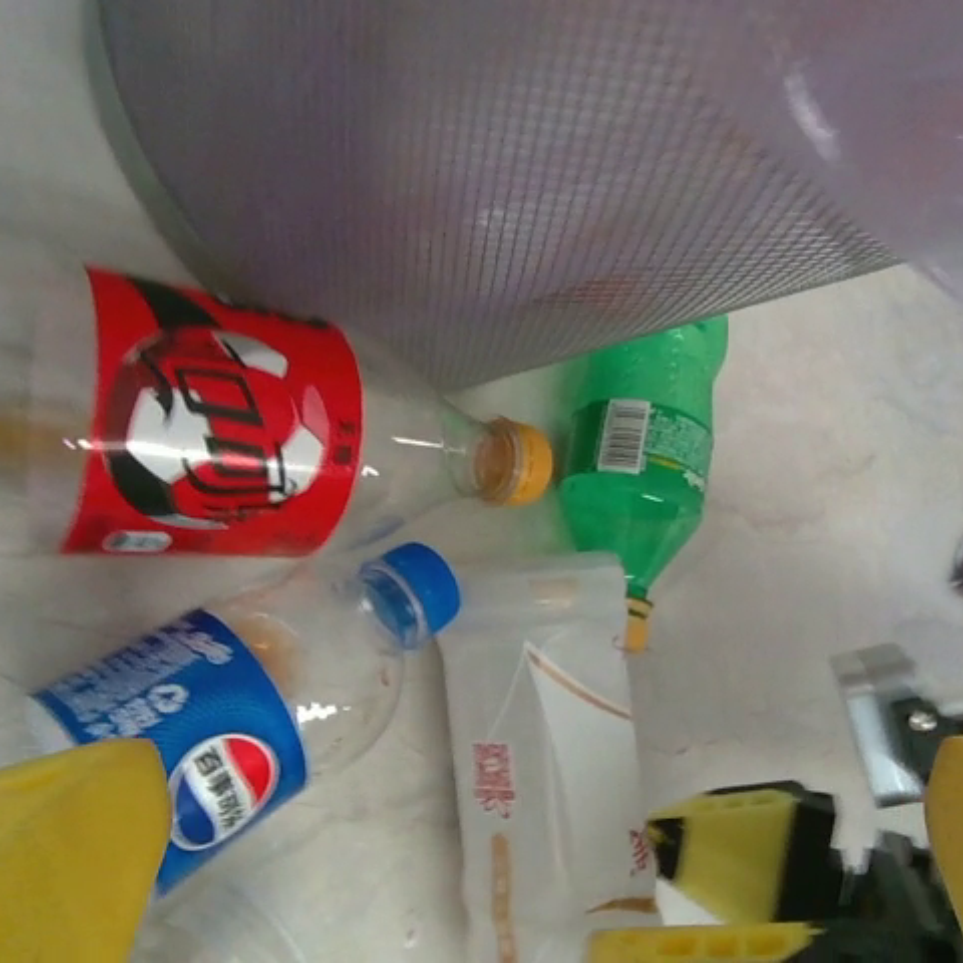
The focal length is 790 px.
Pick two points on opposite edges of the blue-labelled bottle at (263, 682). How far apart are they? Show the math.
Real span ≈ 5.2 cm
Edges: (209, 606), (325, 770)
Span in pixels = √((325 - 209)² + (770 - 606)²) = 201 px
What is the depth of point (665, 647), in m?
0.384
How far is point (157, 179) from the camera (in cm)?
23.4
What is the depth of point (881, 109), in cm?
11.8
